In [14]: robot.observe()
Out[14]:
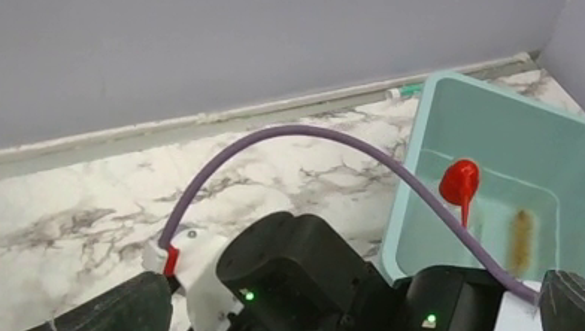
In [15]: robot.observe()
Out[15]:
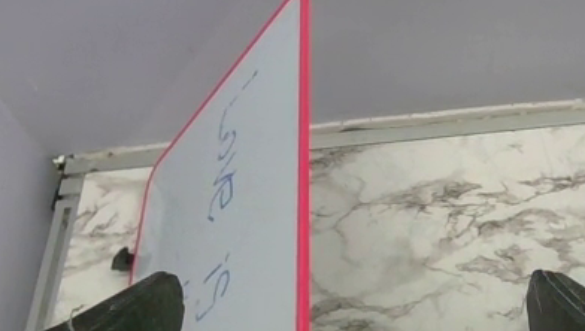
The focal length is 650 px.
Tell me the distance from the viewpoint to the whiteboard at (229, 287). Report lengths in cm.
about 43.6 centimeters
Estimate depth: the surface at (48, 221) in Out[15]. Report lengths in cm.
about 78.8 centimeters
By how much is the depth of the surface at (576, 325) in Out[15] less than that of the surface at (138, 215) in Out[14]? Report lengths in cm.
56.9 centimeters
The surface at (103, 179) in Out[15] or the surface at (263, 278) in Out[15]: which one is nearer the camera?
the surface at (263, 278) in Out[15]
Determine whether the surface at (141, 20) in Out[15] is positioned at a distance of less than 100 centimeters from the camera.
yes
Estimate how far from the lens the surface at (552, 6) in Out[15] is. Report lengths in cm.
about 61.4 centimeters
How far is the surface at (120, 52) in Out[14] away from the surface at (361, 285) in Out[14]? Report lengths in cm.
about 41.3 centimeters
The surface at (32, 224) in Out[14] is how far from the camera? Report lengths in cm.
about 65.2 centimeters
